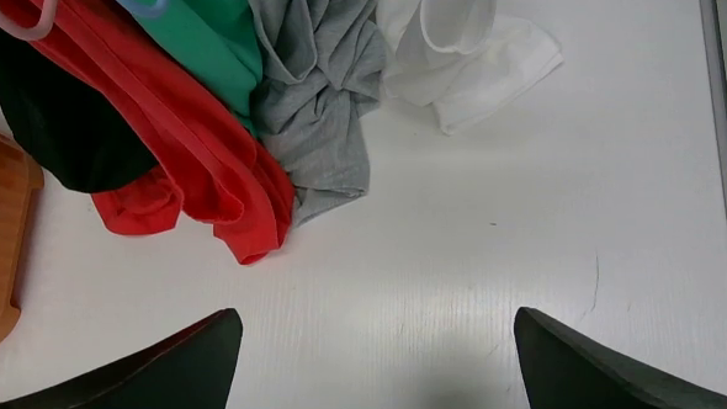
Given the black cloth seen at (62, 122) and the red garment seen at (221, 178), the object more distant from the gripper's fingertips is the black cloth.
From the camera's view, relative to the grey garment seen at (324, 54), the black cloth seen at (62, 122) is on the left.
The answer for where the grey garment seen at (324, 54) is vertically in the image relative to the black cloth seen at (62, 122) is up.
